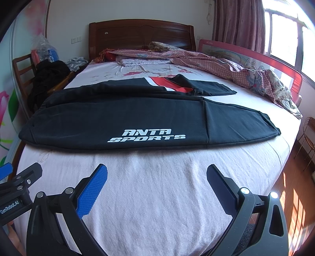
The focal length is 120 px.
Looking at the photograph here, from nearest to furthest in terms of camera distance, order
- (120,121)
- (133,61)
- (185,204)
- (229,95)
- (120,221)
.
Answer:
(120,221) < (185,204) < (120,121) < (229,95) < (133,61)

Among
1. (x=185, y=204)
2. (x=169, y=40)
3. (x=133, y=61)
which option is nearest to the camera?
(x=185, y=204)

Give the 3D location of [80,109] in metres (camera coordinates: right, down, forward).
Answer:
(-0.215, -0.061, 0.287)

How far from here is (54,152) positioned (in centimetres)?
18.0

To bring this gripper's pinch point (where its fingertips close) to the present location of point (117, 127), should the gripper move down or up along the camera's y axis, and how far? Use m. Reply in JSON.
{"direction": "up", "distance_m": 0.046}

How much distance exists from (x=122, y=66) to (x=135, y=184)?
37.16 inches

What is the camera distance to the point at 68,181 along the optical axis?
144 millimetres

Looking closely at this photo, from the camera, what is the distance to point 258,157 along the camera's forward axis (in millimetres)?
197

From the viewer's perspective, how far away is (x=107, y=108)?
0.294 metres

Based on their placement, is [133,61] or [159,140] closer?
[159,140]

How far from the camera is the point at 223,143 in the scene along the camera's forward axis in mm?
214

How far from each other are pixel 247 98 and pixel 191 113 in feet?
1.408

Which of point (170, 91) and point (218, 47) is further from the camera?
point (218, 47)

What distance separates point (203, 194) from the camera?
5.92 inches

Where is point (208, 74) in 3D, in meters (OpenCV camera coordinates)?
(0.355, -0.400, 0.729)

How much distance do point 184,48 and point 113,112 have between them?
6.782 ft

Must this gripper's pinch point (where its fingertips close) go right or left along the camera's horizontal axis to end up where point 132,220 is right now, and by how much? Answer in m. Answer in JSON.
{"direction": "left", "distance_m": 0.033}

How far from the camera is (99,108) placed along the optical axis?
0.295 m

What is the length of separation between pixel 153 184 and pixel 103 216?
0.280 ft

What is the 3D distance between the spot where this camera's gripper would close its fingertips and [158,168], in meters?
0.056

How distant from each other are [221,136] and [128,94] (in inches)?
10.86

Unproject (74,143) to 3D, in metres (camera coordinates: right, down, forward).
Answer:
(-0.158, 0.022, 0.192)

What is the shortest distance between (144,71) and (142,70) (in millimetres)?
31

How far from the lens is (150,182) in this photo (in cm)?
16.4

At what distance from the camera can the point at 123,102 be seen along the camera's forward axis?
0.318m

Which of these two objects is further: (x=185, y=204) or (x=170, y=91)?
(x=170, y=91)

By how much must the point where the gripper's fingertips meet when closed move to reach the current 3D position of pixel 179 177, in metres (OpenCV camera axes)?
(0.031, 0.033, 0.042)
